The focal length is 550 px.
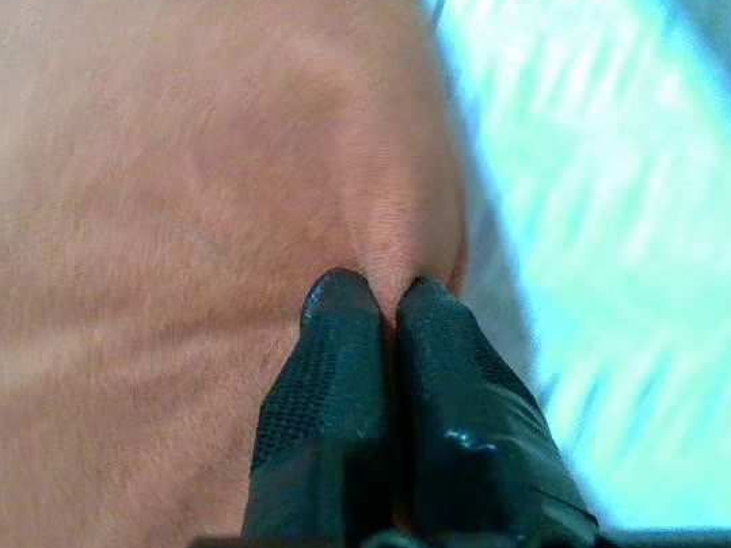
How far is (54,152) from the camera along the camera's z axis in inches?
4.48

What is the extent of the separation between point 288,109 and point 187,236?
0.105 ft

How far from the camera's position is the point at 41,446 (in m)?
0.100

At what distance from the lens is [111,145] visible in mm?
112

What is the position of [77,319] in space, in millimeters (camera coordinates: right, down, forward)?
(-56, 9, 105)

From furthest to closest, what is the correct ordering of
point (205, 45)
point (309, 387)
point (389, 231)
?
point (205, 45) > point (389, 231) > point (309, 387)

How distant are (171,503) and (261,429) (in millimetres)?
38

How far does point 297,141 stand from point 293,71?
0.051 ft

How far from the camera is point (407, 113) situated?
0.106 metres

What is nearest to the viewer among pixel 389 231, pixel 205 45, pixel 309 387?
pixel 309 387

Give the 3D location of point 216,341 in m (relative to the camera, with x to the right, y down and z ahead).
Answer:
(-0.027, 0.012, 0.100)

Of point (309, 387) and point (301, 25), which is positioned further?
point (301, 25)

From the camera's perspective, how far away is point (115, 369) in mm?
101

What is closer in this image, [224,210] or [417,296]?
[417,296]

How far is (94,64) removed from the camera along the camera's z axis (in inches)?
4.65

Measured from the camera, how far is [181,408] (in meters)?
0.097

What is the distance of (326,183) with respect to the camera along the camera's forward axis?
4.07 inches

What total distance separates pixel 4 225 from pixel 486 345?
0.332 feet

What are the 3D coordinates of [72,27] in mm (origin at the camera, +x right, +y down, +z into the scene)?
(-68, -57, 123)

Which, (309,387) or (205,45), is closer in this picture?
(309,387)

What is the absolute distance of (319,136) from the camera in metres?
0.105

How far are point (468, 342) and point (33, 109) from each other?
109mm

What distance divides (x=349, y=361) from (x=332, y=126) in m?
0.054
